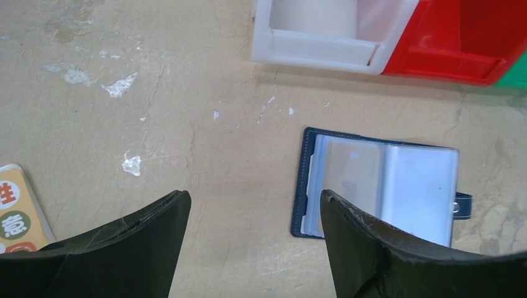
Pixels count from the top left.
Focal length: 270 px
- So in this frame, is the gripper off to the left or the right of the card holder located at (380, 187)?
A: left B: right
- A
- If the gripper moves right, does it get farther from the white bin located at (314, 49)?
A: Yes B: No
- B
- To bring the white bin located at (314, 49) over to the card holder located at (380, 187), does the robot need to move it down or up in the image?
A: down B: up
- A
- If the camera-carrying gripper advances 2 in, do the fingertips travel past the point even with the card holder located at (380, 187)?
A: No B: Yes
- A
